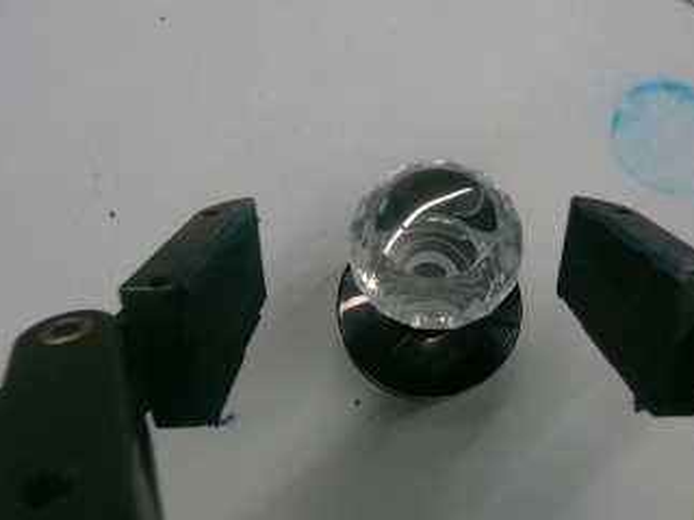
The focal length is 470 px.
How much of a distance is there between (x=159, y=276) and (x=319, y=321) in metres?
0.08

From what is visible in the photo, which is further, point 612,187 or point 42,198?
point 42,198

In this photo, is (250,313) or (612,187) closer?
(250,313)

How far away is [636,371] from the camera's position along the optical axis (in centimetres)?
8.1

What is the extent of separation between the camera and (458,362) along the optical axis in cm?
12.4

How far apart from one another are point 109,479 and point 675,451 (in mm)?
148

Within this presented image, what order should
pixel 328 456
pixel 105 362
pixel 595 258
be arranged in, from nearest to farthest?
pixel 105 362 < pixel 595 258 < pixel 328 456

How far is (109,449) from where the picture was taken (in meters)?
0.06

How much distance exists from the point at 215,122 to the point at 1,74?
3.92 inches

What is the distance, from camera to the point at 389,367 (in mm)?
128

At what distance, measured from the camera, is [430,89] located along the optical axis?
18.2cm

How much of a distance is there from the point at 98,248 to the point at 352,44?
0.13m

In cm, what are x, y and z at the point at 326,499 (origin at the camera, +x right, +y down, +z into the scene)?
(-0.6, 7.0, 13.7)

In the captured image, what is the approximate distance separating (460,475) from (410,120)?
12.5cm

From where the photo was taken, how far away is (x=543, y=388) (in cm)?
14.0

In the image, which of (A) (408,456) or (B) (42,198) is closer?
(A) (408,456)

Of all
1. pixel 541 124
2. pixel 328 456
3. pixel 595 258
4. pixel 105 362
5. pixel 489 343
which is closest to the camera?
pixel 105 362

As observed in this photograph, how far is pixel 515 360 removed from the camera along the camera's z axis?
0.14 meters

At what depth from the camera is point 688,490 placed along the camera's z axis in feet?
0.41

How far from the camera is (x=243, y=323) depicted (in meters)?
0.10

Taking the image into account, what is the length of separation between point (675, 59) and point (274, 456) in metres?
0.21

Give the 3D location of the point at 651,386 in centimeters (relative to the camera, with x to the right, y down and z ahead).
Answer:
(5.3, 2.2, 7.6)

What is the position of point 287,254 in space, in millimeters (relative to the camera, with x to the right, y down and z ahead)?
(-20, -2, 165)
